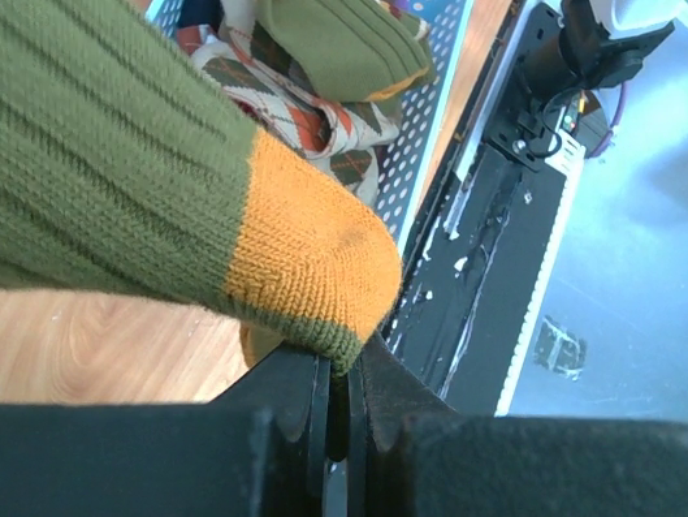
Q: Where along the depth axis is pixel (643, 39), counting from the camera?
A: 43.8 centimetres
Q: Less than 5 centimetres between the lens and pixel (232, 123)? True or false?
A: false
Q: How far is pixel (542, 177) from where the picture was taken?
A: 56.1 centimetres
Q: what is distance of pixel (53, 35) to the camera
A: 8.2 centimetres
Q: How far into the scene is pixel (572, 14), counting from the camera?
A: 48.1 centimetres
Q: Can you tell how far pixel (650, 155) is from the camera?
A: 64.0 centimetres
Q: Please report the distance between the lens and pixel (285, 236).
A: 10.0 centimetres
